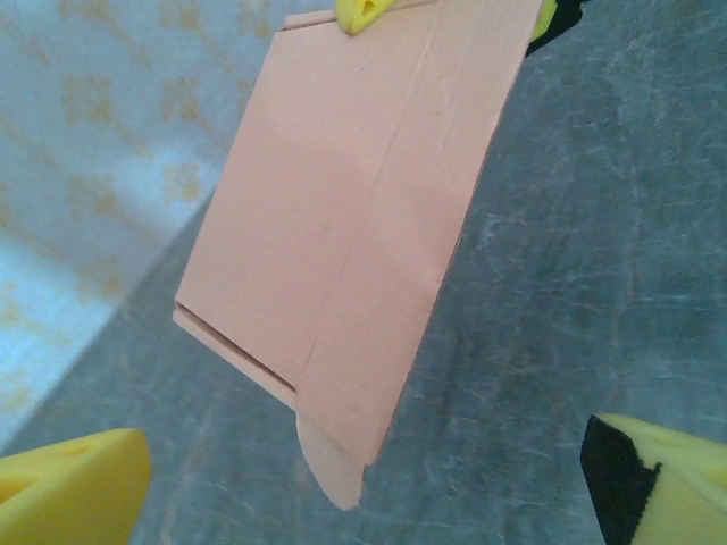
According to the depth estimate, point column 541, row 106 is 0.36 meters from the camera.
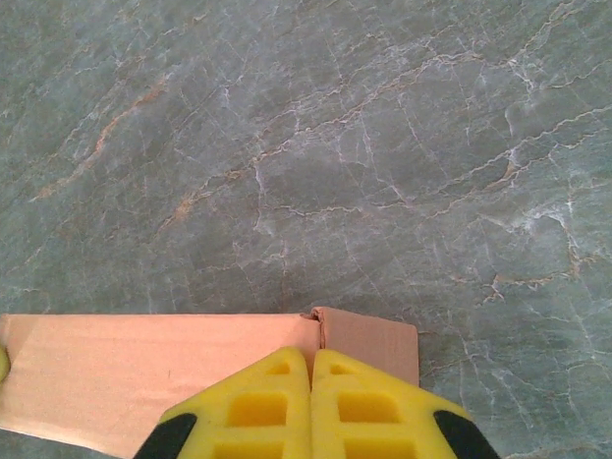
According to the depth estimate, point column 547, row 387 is 0.15 meters from the camera.
